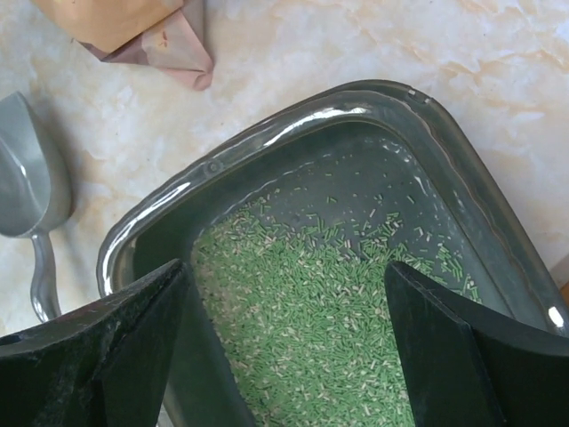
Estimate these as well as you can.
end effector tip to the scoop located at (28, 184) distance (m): 0.365
